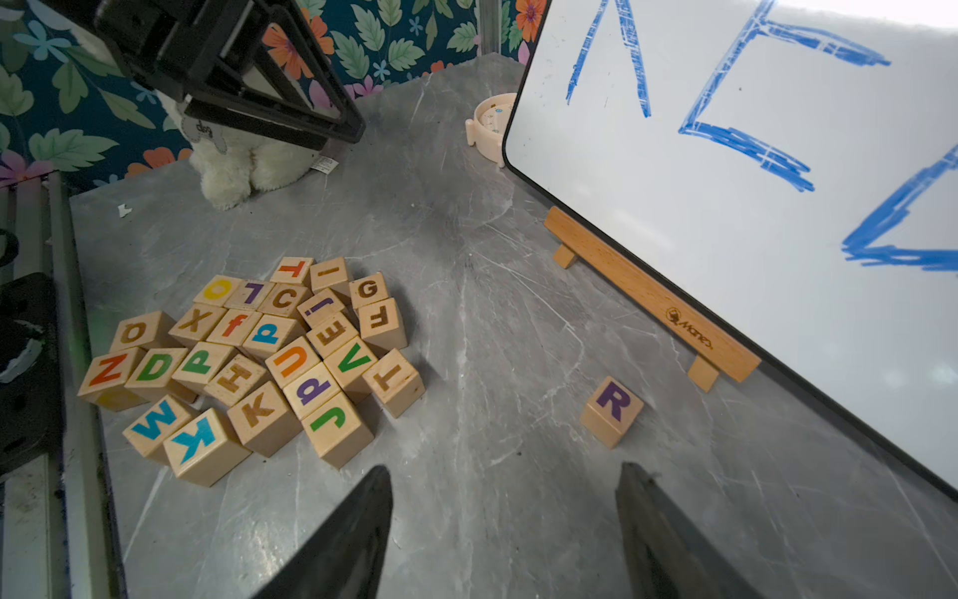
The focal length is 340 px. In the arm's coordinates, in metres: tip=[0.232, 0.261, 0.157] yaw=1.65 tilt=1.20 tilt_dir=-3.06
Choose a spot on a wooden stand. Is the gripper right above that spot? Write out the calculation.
Wooden stand: at (723, 354)
Going straight down, the gripper lands at: (495, 556)
Error right in the image ≈ 0.150 m
Error up in the image ≈ 0.096 m
Image right, in the arm's axes = (cos(yaw), sin(yaw)) = (cos(1.65), sin(1.65)) = (-0.079, 0.997)
Image up, in the arm's axes = (-sin(yaw), cos(yaw)) = (-0.997, -0.079)
Move = error right × image right + error up × image up = 0.150 × (-0.079, 0.997) + 0.096 × (-0.997, -0.079) = (-0.108, 0.142) m
Goal = tip + move = (0.232, 0.261) + (-0.108, 0.142) = (0.124, 0.403) m
Length of the move = √((-0.108)² + 0.142²) = 0.178 m
Lined up (within 0.02 m)? 0.178 ≥ 0.02, so no
